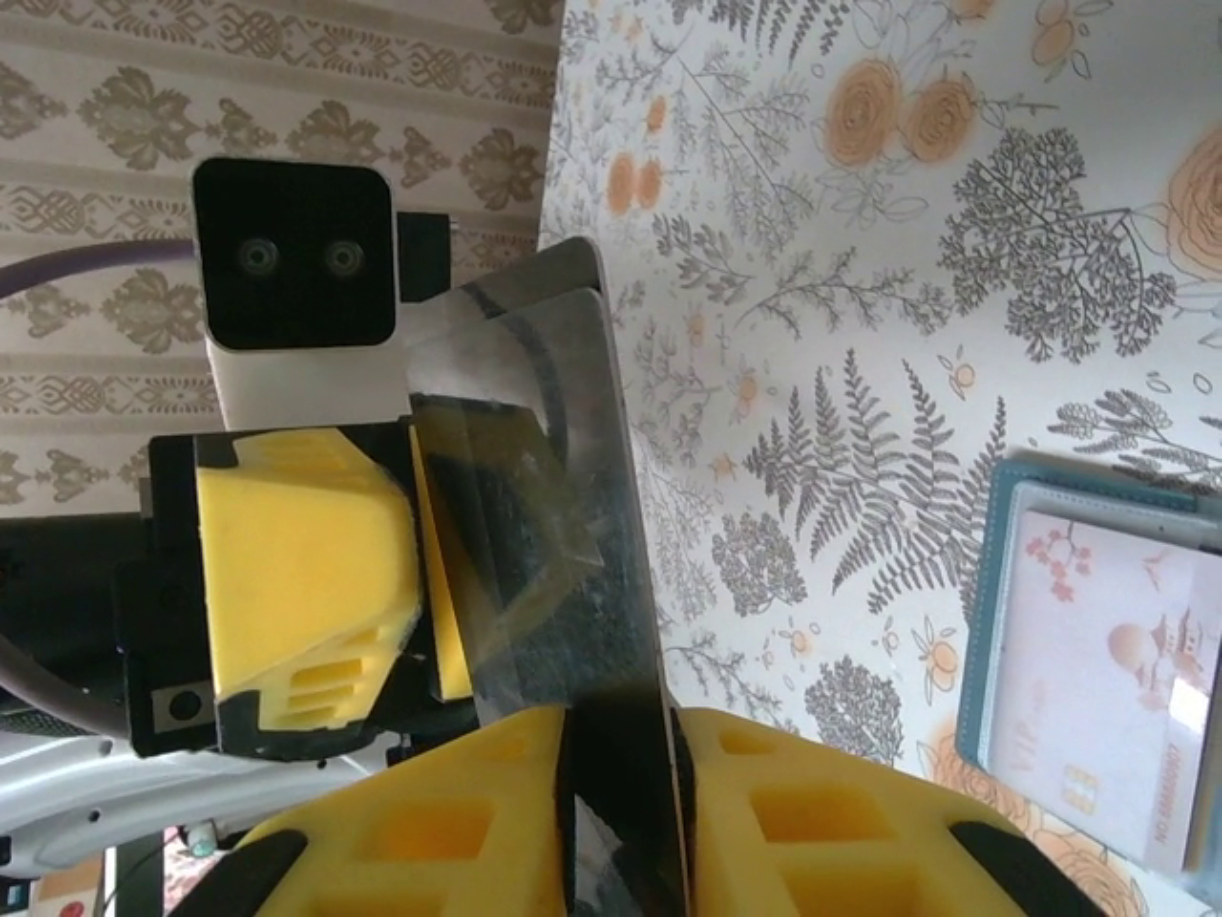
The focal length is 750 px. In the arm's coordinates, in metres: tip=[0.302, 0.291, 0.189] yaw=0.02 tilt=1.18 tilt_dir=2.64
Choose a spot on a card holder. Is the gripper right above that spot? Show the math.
Card holder: pixel (1169, 516)
Spot straight below the gripper: (626, 742)
Gap right in the picture: about -0.025 m (as if seen from straight overhead; perspective puts the point's pixel right of the landing spot)
Gap up in the picture: about 0.021 m
Picture right, in the arm's axes = (cos(yaw), sin(yaw)) = (cos(0.02), sin(0.02)) = (1.000, 0.020)
Picture up, in the arm's axes = (-sin(yaw), cos(yaw)) = (-0.020, 1.000)
Move = gap right * picture right + gap up * picture up = -0.025 * (1.000, 0.020) + 0.021 * (-0.020, 1.000) = (-0.025, 0.021) m
New position = tip + move = (0.302, 0.291) + (-0.025, 0.021) = (0.277, 0.312) m
Length of the move = sqrt((-0.025)^2 + 0.021^2) = 0.033 m
Lined up (within 0.02 m)? 0.033 >= 0.02, so no
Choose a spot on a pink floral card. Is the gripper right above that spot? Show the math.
Pink floral card: pixel (1114, 612)
Spot straight below the gripper: (626, 742)
Gap right in the picture: about -0.037 m (as if seen from straight overhead; perspective puts the point's pixel right of the landing spot)
Gap up in the picture: about -0.004 m
Picture right, in the arm's axes = (cos(yaw), sin(yaw)) = (cos(0.02), sin(0.02)) = (1.000, 0.020)
Picture up, in the arm's axes = (-sin(yaw), cos(yaw)) = (-0.020, 1.000)
Move = gap right * picture right + gap up * picture up = -0.037 * (1.000, 0.020) + (-0.004) * (-0.020, 1.000) = (-0.037, -0.005) m
New position = tip + move = (0.302, 0.291) + (-0.037, -0.005) = (0.265, 0.286) m
Length of the move = sqrt((-0.037)^2 + (-0.005)^2) = 0.037 m
Lined up (within 0.02 m)? 0.037 >= 0.02, so no
